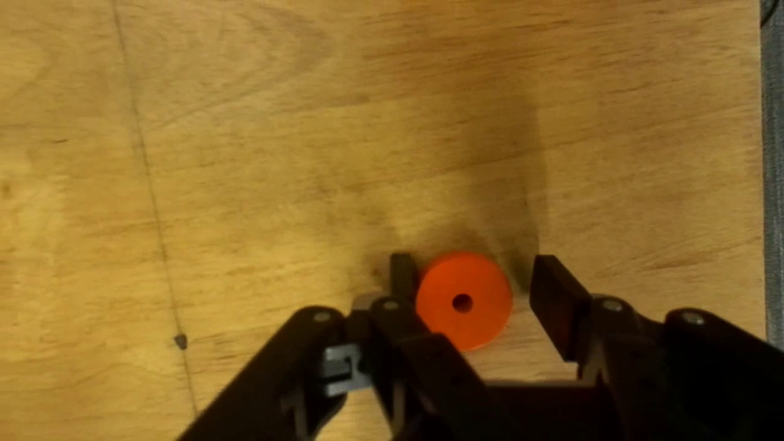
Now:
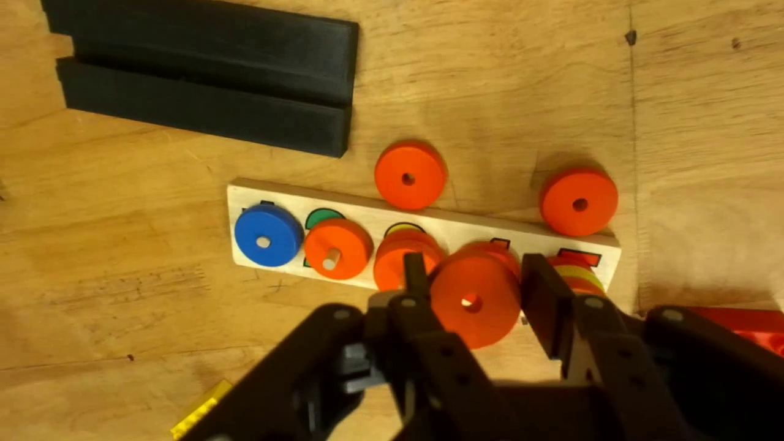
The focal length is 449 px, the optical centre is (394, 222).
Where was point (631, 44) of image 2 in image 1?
[181, 348]
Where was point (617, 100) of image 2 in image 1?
[175, 409]
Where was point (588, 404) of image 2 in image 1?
on the gripper
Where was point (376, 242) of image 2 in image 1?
out of view
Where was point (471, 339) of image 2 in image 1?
moved
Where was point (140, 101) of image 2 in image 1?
out of view
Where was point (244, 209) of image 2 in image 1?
out of view
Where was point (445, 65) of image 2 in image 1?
out of view
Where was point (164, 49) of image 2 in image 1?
out of view
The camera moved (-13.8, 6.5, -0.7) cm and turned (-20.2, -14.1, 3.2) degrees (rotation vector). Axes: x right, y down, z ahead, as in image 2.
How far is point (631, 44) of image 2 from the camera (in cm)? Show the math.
Match in image 1: (181, 348)
Lens distortion: small
Corrected for the turn = (181, 348) rotated by (20.2, 14.1, -3.2) degrees = (312, 190)
Parallax in x = 312 − 631 = -319 px
Pixels from centre = 312 − 394 = -82 px
Depth = (focal length × move right − pixels from centre × move ahead) ÷ parallax = (449 × (-13.8) − (-82) × (-0.7)) ÷ (-319) = (-6196.2 − 57.4) ÷ (-319) = -6253.6 ÷ (-319) = 19.6 cm
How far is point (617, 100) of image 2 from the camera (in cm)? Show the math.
Match in image 1: (175, 409)
Lens distortion: small
Corrected for the turn = (175, 409) rotated by (20.2, 14.1, -3.2) degrees = (316, 240)
Parallax in x = 316 − 617 = -301 px
Pixels from centre = 316 − 394 = -78 px
Depth = (focal length × move right − pixels from centre × move ahead) ÷ parallax = (449 × (-13.8) − (-78) × (-0.7)) ÷ (-301) = (-6196.2 − 54.6) ÷ (-301) = -6250.8 ÷ (-301) = 20.8 cm
